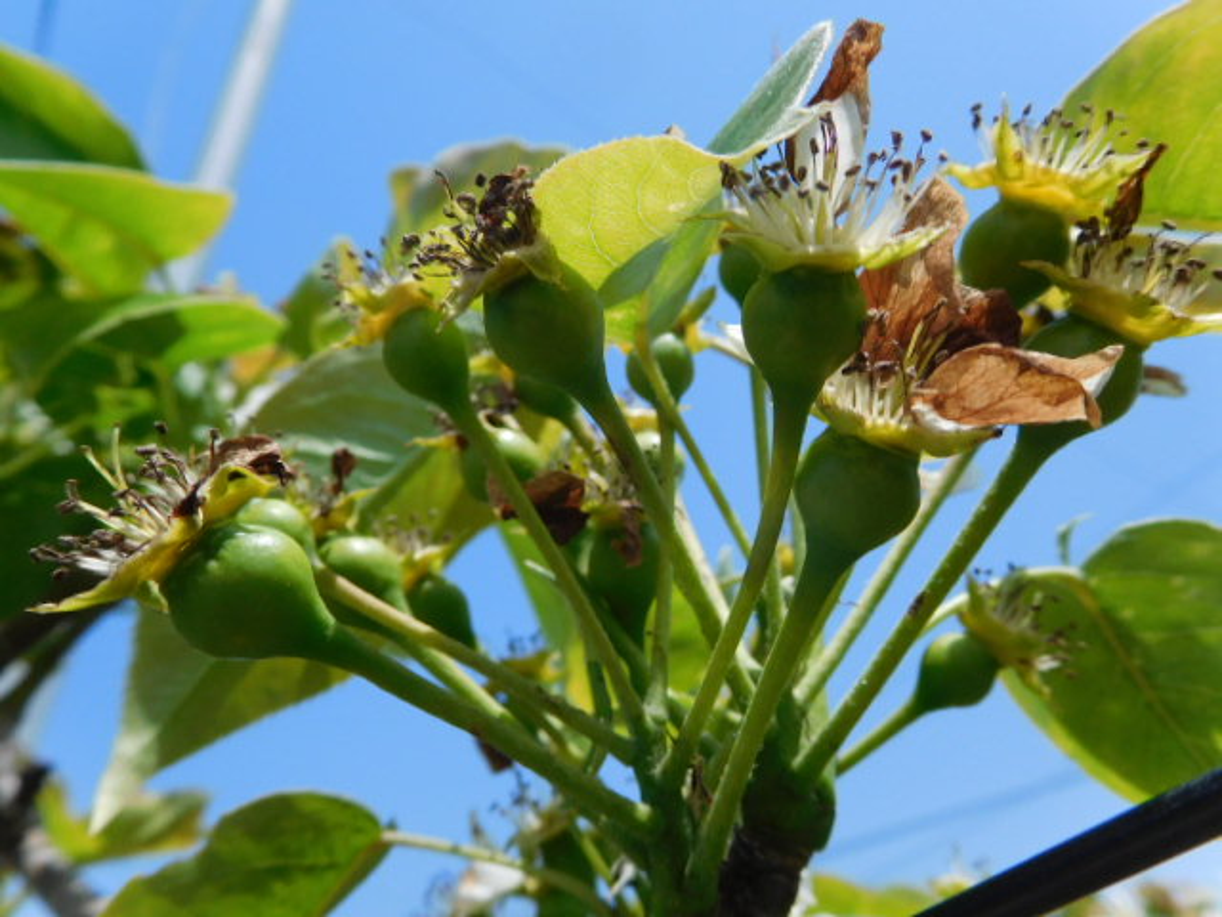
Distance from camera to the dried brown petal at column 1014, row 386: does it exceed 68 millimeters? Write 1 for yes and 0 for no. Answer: 1
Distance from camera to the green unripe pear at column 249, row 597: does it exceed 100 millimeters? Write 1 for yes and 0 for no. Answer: 1
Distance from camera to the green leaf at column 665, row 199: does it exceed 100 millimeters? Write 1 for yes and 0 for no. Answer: 1
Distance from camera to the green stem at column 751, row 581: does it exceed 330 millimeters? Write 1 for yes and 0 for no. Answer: 0
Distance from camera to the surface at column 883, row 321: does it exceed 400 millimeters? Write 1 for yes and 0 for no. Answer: 0
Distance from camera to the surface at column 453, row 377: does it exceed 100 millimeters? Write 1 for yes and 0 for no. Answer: 1
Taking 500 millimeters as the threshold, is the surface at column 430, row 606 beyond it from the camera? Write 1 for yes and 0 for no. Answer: 0
